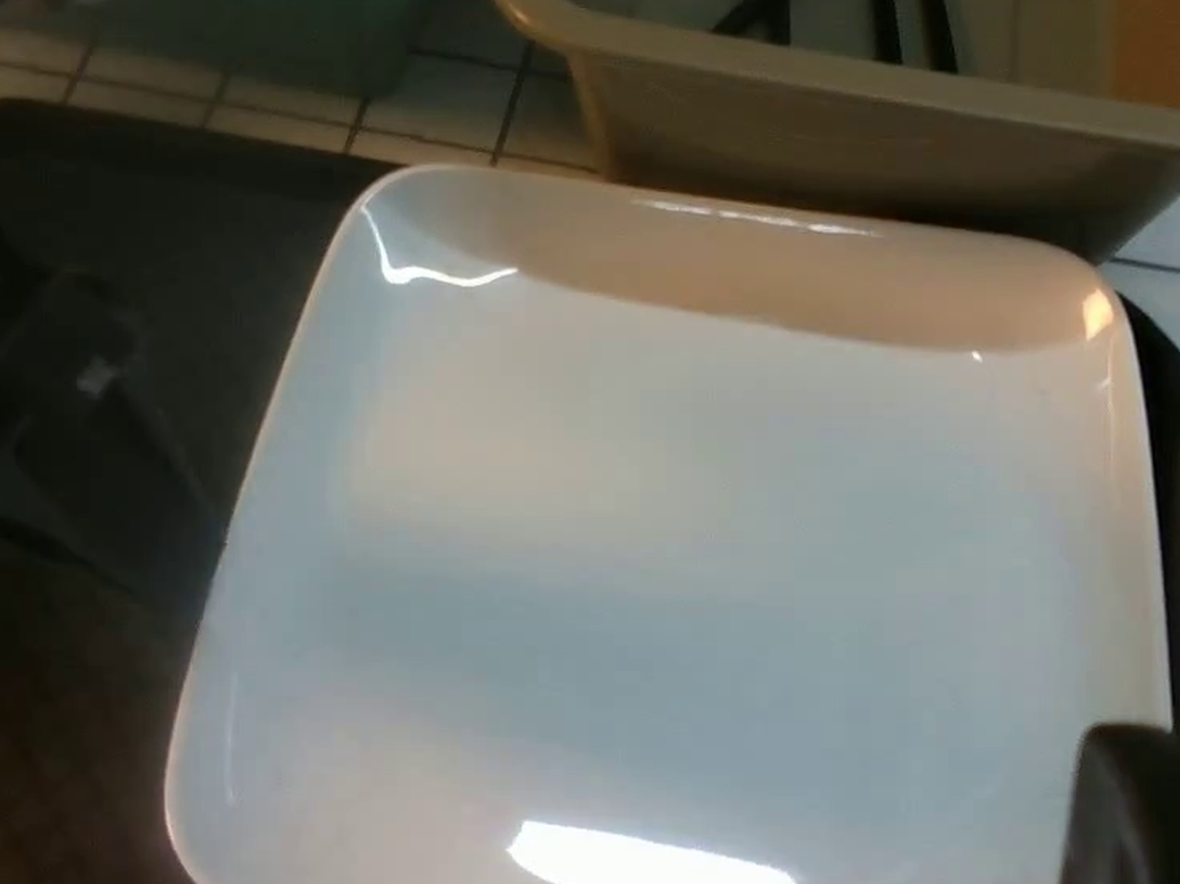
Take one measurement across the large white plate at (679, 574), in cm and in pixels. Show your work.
Real span ≈ 24.3 cm
Edge pixels: (225, 547), (1166, 676)
Span in the image = √((1166 − 225)² + (676 − 547)²) = 950 px
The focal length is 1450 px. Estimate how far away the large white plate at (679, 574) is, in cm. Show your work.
Distance from the camera = focal length × real span ÷ span in the image = 1450 × 24.3 ÷ 950 = 37.1 cm
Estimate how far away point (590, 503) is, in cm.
40.1
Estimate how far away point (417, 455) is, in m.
0.41
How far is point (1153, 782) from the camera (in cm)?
9.8
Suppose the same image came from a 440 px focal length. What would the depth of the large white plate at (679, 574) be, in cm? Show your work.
Distance from the camera = focal length × real span ÷ span in the image = 440 × 24.3 ÷ 950 = 11.3 cm
